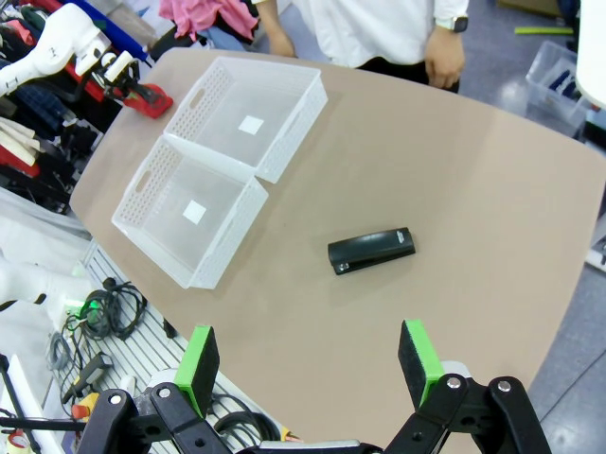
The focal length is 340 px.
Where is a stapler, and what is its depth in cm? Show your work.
Pixel: (371, 251)
Edges: (329, 260), (412, 239)
Apparent size = √((412 - 329)² + (260 - 239)²) = 86 px
Actual size ≈ 11.4 cm
Distance from the camera = focal length × actual size / apparent size = 340 × 11.4 / 86 = 45.1 cm
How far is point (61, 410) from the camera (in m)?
0.84
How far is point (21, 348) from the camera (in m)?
1.61
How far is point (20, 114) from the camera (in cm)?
137.3
